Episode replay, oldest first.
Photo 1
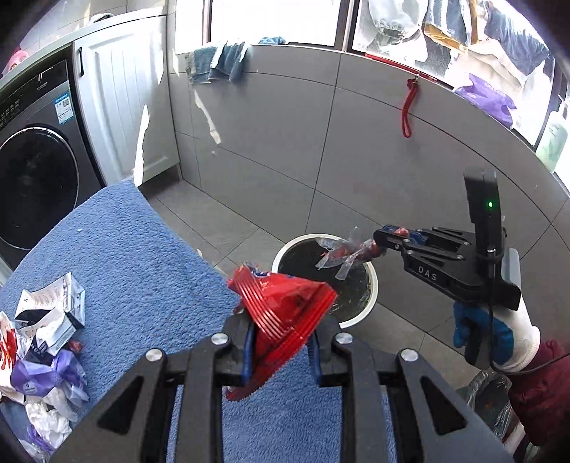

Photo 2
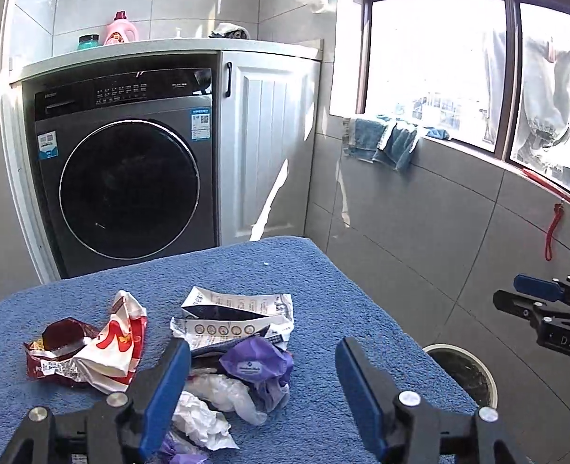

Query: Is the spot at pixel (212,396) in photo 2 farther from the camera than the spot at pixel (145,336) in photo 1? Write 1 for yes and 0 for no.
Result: 1
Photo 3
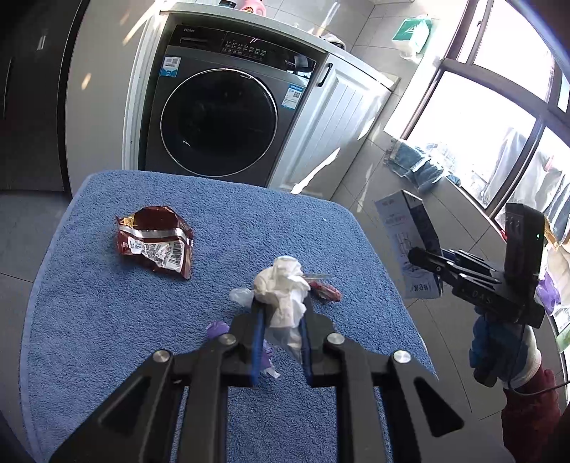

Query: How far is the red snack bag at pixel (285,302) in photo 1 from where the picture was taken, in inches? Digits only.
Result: 3.3
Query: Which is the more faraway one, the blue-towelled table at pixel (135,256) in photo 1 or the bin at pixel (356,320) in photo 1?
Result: bin
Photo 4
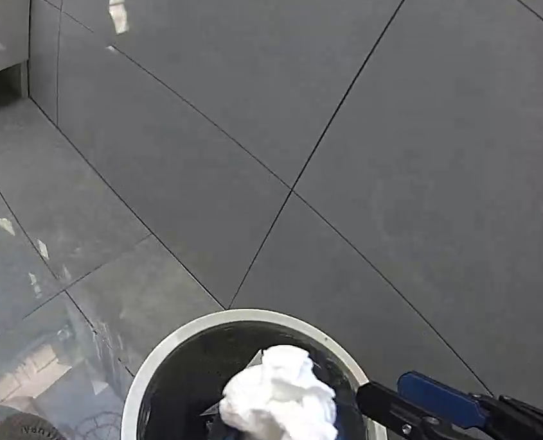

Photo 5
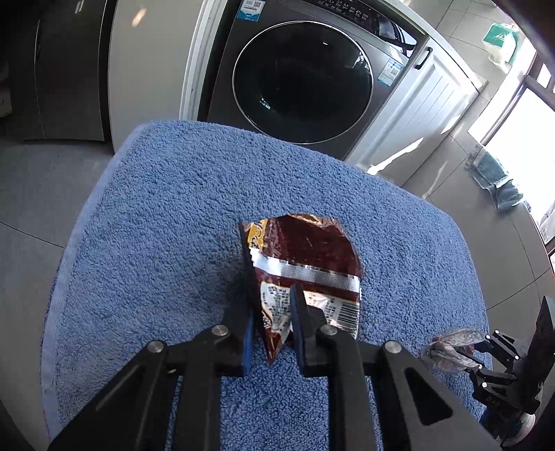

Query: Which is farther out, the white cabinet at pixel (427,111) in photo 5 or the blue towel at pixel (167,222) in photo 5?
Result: white cabinet
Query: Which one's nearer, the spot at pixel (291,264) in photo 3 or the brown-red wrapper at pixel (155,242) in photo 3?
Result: spot at pixel (291,264) in photo 3
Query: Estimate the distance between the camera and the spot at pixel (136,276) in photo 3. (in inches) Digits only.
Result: 8.4
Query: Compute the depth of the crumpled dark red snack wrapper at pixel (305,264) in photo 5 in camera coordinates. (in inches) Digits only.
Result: 5.1
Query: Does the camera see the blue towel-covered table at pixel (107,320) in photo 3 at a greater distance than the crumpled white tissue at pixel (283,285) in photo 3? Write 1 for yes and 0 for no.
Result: 1
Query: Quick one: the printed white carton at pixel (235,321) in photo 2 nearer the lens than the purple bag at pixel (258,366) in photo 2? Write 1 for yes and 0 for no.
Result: 0
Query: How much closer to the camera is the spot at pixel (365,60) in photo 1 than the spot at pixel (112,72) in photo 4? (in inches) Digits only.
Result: 10.7
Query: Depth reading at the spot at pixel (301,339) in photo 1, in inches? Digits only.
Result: 3.0
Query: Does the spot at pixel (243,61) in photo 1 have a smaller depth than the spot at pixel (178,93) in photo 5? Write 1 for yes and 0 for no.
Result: 1
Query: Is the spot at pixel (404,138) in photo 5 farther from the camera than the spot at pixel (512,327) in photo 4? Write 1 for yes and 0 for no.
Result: 1
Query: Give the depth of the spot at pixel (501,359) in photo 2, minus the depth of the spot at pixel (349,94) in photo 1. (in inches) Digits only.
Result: 6.7
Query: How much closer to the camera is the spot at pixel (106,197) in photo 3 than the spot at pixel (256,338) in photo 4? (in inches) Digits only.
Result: 4.6
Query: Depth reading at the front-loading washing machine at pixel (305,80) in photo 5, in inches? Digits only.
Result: 21.9
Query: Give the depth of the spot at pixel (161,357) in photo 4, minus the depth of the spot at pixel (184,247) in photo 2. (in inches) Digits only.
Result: -27.5
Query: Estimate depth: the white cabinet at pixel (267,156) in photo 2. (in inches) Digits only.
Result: 42.4
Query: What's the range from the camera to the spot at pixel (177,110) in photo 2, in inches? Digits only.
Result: 31.8
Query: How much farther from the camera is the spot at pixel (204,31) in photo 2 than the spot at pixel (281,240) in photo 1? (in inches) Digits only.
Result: 14.1
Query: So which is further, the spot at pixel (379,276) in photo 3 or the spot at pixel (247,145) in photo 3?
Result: spot at pixel (247,145) in photo 3
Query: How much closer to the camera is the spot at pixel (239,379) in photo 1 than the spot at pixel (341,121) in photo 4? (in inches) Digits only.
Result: 11.8
